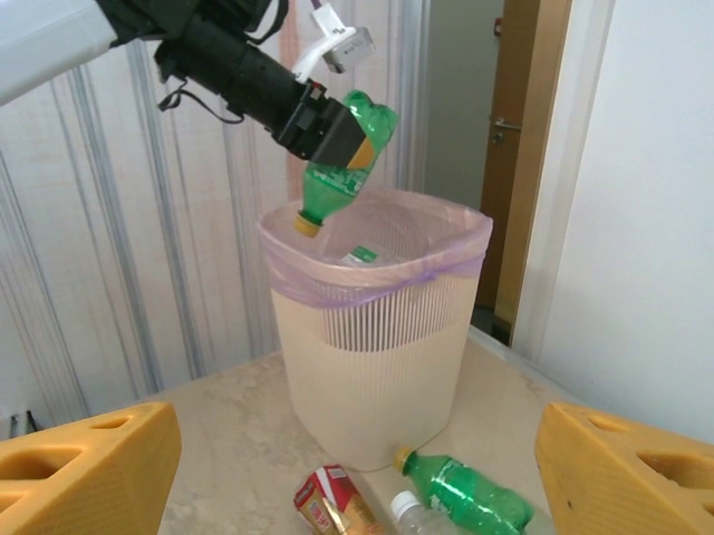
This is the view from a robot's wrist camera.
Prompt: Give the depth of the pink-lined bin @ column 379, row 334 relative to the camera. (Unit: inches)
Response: The depth is 18.2 inches.

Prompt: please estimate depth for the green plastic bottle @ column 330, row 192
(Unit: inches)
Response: Depth: 17.8 inches.

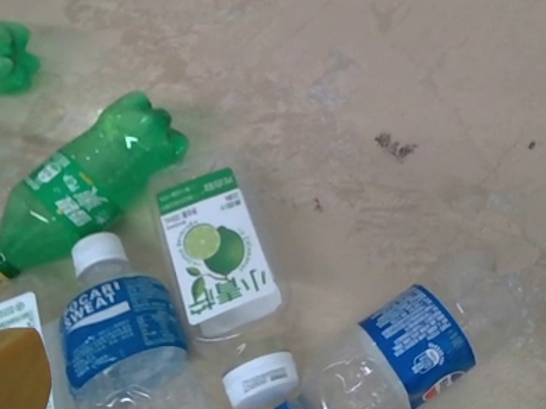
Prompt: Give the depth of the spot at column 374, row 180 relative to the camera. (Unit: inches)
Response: The depth is 15.4 inches.

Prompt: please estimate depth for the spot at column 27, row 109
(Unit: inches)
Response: Depth: 18.4 inches.

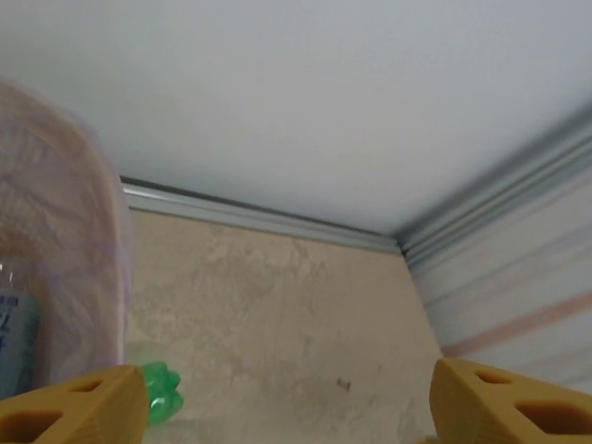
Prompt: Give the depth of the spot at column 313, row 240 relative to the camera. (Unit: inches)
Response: The depth is 31.9 inches.

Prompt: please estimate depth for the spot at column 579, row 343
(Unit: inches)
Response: Depth: 30.1 inches.

